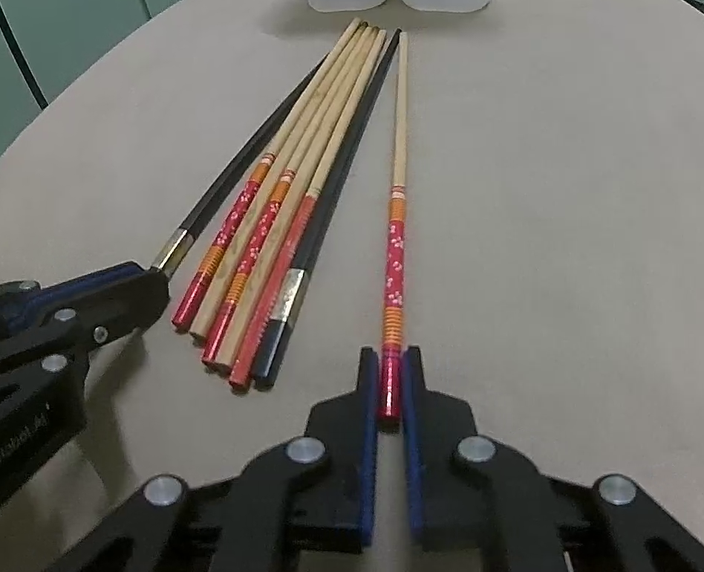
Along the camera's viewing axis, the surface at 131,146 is 0.233m out.
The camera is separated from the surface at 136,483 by 0.121m.
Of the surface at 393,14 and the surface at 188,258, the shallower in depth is the surface at 188,258.
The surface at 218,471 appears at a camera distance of 0.121m.
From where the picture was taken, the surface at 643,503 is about 0.057m away.
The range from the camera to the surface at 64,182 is 0.229m.
